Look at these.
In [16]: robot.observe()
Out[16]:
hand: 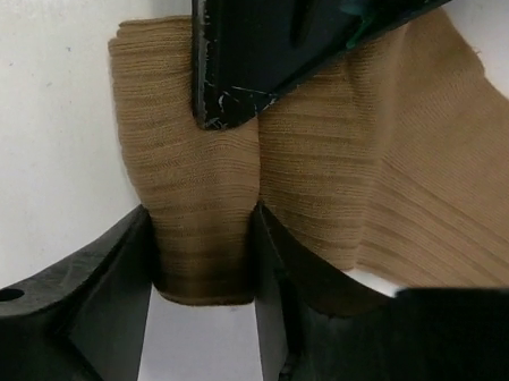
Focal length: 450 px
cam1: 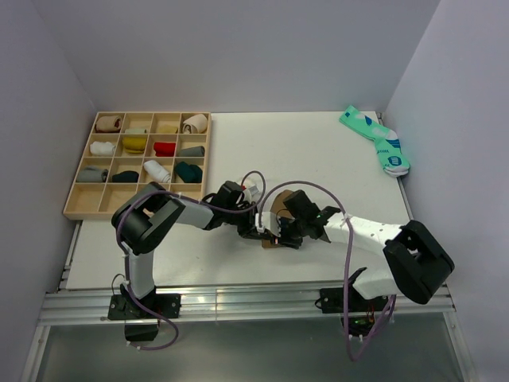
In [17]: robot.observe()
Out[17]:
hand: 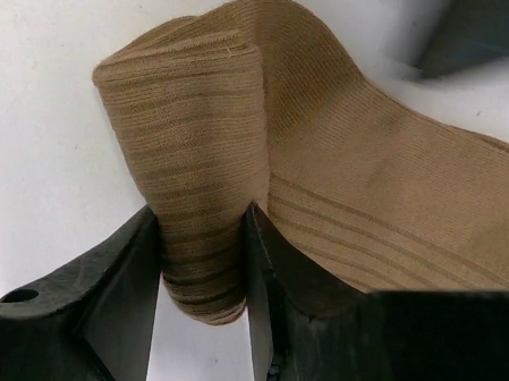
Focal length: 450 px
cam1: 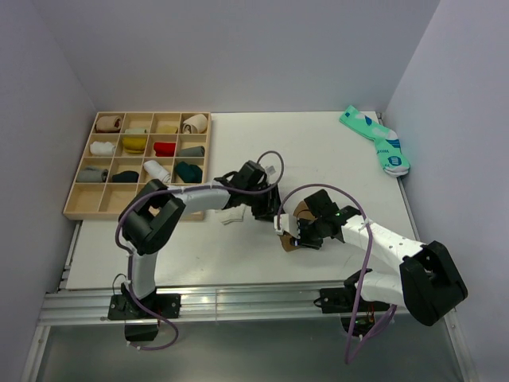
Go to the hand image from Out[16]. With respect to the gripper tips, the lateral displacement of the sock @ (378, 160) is 5.7 centimeters to the right.
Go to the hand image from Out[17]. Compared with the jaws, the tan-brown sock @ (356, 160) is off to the right.
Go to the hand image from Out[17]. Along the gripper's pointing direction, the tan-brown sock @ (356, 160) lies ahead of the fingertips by 1.6 centimeters.
